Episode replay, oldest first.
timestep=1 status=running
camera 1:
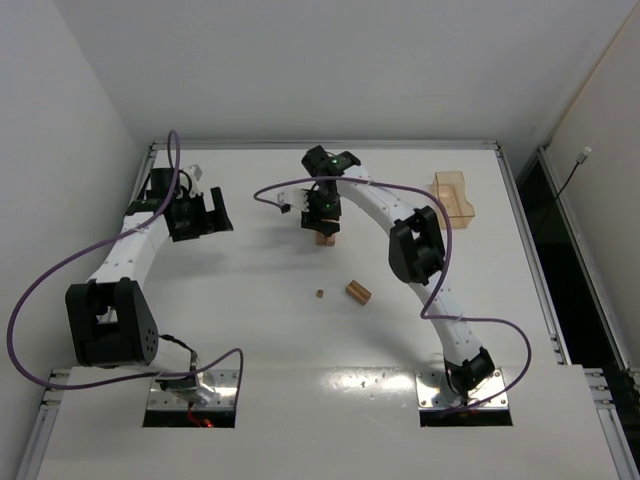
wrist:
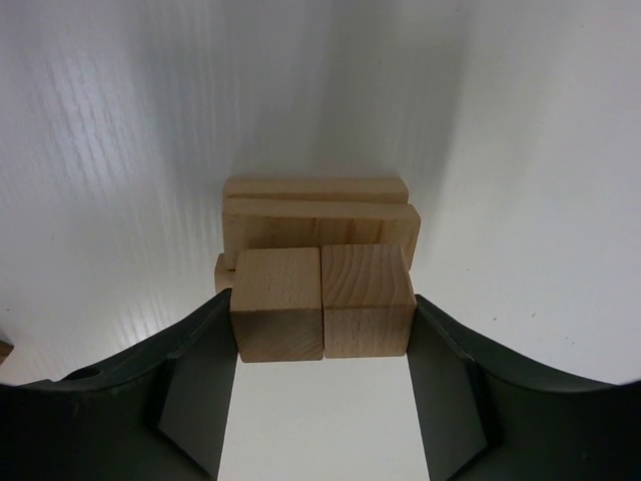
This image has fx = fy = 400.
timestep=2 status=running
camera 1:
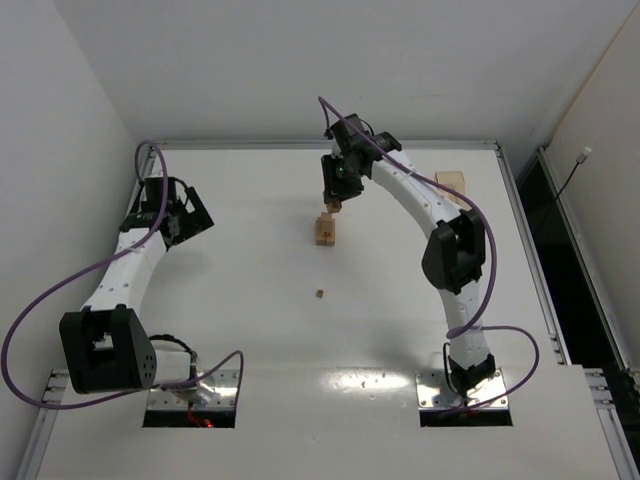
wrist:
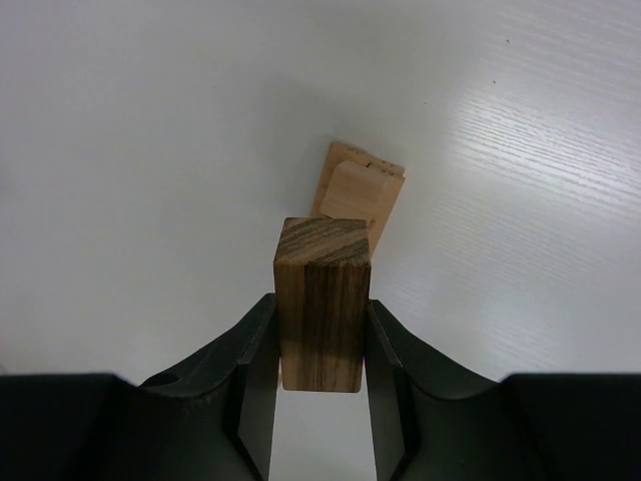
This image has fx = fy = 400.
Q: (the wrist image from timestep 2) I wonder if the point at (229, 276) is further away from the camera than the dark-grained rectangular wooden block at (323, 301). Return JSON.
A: {"estimate": true}
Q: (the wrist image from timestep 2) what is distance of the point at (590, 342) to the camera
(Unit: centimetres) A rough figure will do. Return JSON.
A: {"estimate_cm": 28}
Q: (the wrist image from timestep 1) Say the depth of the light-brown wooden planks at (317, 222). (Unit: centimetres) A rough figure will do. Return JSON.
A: {"estimate_cm": 15}
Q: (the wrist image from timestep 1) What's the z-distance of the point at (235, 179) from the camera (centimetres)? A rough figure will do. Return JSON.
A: {"estimate_cm": 16}
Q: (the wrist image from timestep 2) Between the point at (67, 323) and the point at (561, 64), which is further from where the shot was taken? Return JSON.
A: {"estimate": "point at (67, 323)"}
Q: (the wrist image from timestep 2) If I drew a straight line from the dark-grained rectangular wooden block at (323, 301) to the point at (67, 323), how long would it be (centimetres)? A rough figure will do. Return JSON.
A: {"estimate_cm": 40}
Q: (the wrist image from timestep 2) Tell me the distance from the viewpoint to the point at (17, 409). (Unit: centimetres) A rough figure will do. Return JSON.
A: {"estimate_cm": 3}
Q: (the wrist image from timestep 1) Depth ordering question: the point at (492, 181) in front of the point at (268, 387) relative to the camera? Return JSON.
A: {"estimate": true}
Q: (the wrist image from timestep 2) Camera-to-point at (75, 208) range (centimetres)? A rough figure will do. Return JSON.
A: {"estimate_cm": 35}
